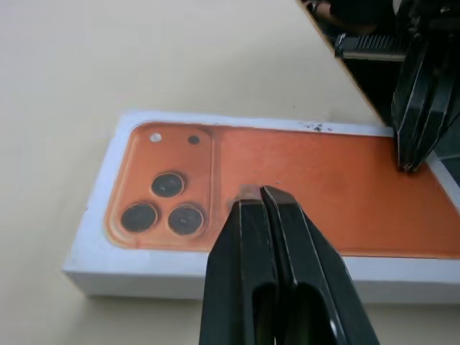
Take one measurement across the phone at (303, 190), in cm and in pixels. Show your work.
True size ≈ 14.9 cm
Endpoints: (115, 185), (445, 195)
Size in pixels = √((445 - 115)² + (195 - 185)²) = 330 px
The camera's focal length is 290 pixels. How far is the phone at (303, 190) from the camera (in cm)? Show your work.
Depth = focal length × true size / size in pixels = 290 × 14.9 / 330 = 13.1 cm
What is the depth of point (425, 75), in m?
0.14
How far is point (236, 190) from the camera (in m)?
0.12
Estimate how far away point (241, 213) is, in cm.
7.3
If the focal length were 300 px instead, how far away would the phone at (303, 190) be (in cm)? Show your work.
Depth = focal length × true size / size in pixels = 300 × 14.9 / 330 = 13.5 cm
